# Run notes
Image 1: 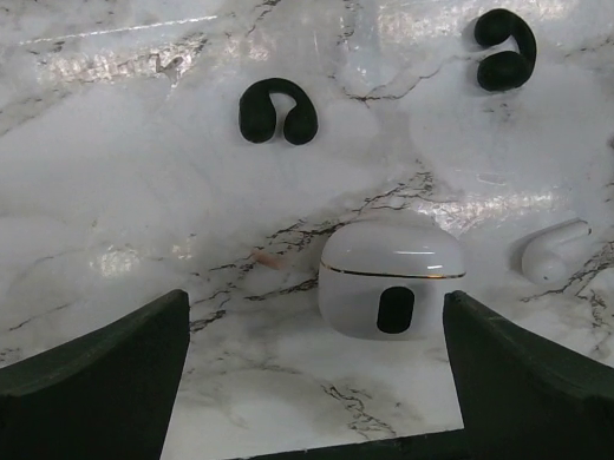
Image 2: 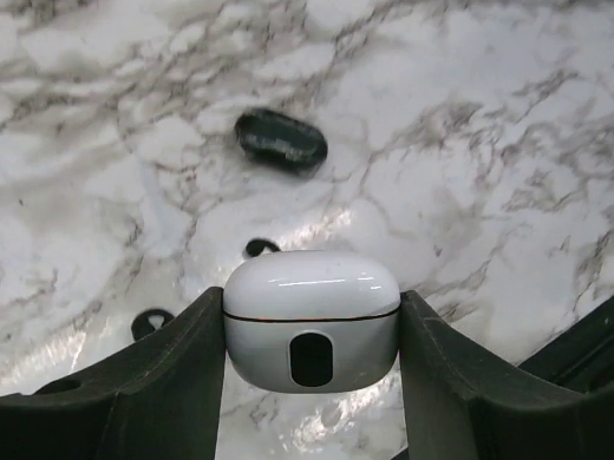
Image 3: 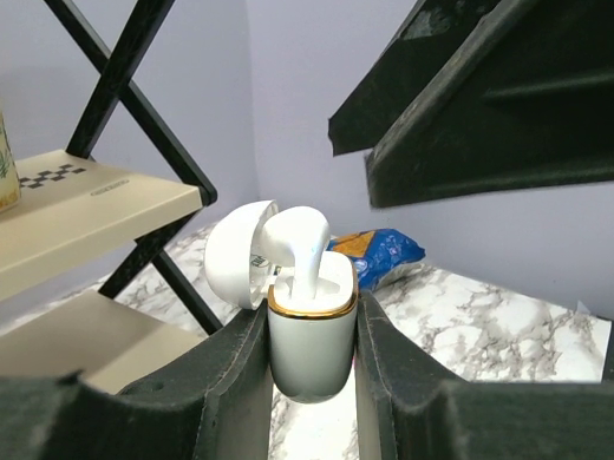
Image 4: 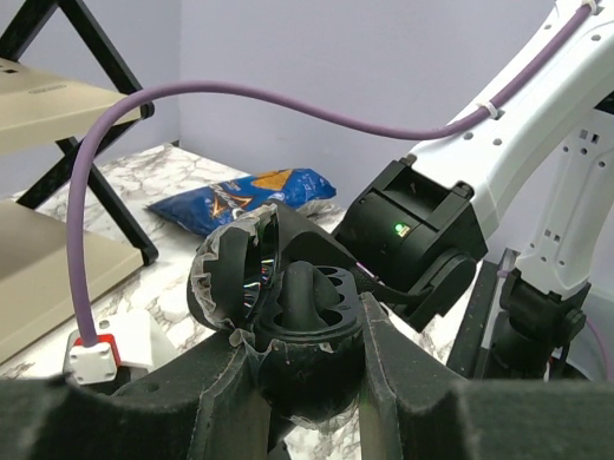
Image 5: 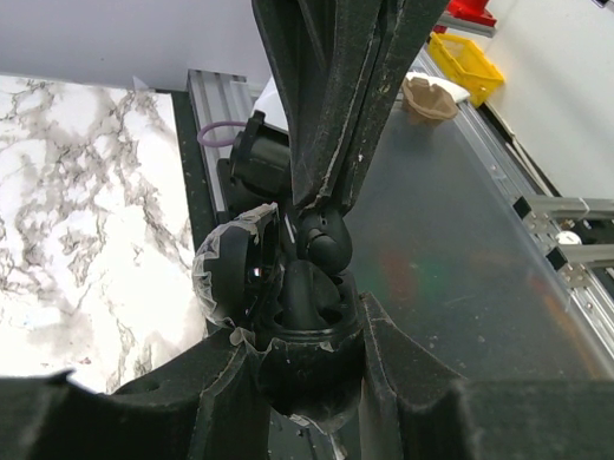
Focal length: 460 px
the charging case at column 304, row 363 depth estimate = 10 centimeters.
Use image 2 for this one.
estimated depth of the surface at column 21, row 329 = 26 centimeters.
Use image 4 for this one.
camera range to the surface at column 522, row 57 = 30 centimeters.
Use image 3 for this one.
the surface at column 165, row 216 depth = 44 centimeters.
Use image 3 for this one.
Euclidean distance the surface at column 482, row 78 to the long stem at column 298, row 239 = 6 centimeters.
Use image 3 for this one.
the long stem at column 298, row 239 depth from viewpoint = 11 centimeters.
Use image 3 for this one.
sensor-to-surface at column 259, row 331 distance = 11 centimeters.
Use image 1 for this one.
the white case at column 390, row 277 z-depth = 16 centimeters.
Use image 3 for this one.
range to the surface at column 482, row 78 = 11 centimeters.
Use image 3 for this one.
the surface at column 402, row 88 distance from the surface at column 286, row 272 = 11 centimeters.
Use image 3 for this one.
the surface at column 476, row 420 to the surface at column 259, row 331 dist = 8 centimeters.
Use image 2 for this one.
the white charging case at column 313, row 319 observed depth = 13 centimeters.
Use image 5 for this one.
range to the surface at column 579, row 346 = 61 centimeters.
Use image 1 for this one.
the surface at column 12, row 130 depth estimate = 17 centimeters.
